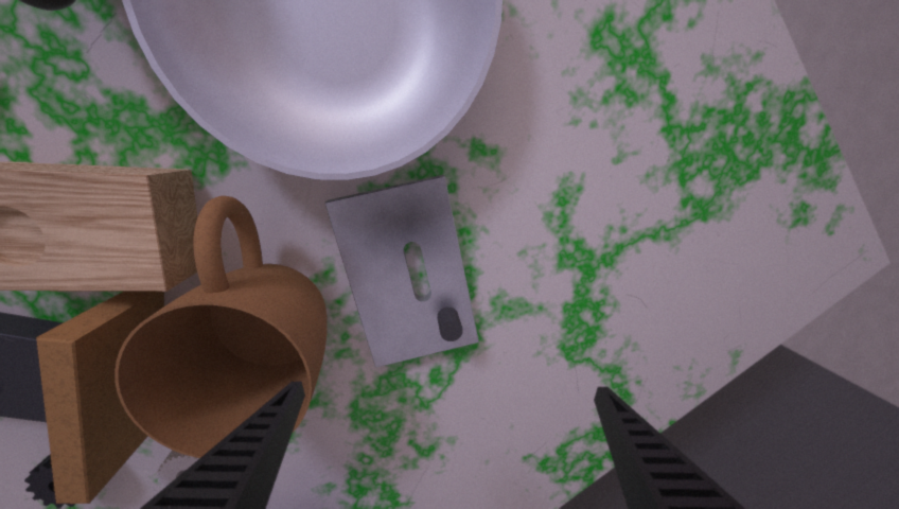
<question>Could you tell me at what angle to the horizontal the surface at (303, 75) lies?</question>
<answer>about 1 deg</answer>
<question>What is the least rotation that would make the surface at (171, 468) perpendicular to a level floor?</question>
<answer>about 90 deg</answer>
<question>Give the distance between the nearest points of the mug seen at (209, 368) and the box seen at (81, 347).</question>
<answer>about 2.2cm</answer>
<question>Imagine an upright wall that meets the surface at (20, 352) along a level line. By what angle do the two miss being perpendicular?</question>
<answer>about 0 deg</answer>
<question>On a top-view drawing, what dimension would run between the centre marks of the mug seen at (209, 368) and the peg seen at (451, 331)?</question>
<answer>about 10.9cm</answer>
